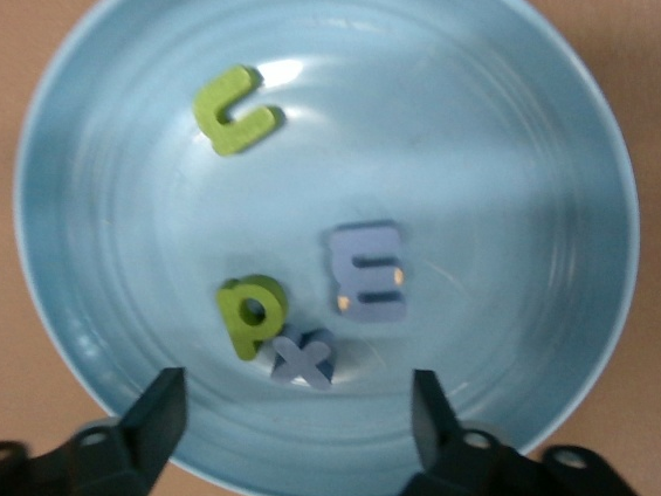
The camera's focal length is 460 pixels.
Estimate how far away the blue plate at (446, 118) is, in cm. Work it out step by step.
Actual size ≈ 19.3 cm
Edges: (16, 224), (638, 224)
Size in pixels = 638 − 16 = 622 px
Distance = focal length × actual size ÷ size in pixels = 460 × 19.3 ÷ 622 = 14.3 cm
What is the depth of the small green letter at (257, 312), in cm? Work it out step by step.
Actual size ≈ 2.5 cm
Edges: (226, 324), (286, 302)
Size in pixels = √((286 − 226)² + (324 − 302)²) = 64 px
Distance = focal length × actual size ÷ size in pixels = 460 × 2.5 ÷ 64 = 18.0 cm
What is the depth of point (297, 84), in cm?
14.8
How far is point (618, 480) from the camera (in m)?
0.094
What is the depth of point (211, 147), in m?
0.159
